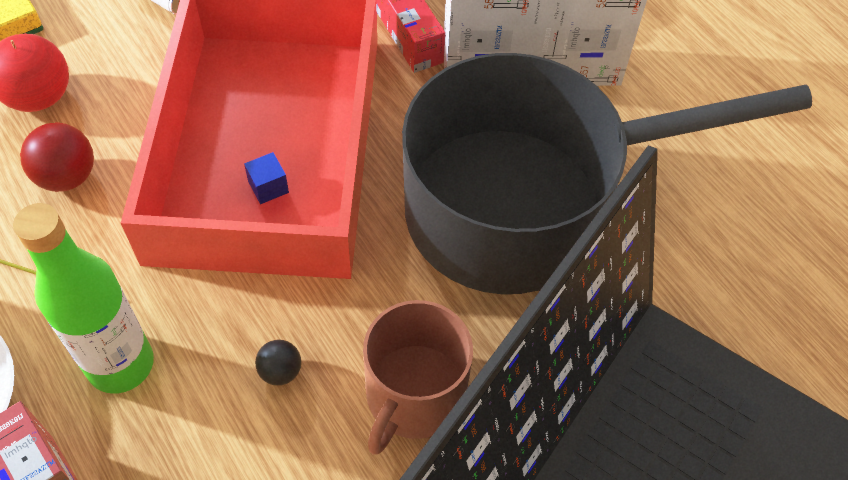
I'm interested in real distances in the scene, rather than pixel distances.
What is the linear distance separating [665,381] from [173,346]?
1.440 ft

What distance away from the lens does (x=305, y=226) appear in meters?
0.837

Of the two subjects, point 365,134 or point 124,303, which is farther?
point 365,134

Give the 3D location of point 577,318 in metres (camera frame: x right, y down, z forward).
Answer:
(0.116, 0.059, 0.719)

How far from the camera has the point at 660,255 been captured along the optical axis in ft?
3.013

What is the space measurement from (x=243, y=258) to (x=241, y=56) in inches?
10.70

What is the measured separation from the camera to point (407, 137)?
0.868 meters

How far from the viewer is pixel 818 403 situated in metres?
0.829

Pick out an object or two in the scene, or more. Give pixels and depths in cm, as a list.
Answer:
- cube [266, 178]: 91.4 cm
- mug [415, 367]: 84.6 cm

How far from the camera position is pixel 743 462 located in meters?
0.799

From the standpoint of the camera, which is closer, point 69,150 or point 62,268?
point 62,268

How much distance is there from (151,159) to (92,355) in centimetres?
20.5

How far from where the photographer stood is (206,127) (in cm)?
98.3

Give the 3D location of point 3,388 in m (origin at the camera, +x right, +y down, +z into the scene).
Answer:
(-0.358, 0.126, 0.808)

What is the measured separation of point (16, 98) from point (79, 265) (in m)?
0.336

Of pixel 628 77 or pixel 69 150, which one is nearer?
pixel 69 150

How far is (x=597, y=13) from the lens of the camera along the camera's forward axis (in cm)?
93.6

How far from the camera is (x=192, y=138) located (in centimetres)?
97.5
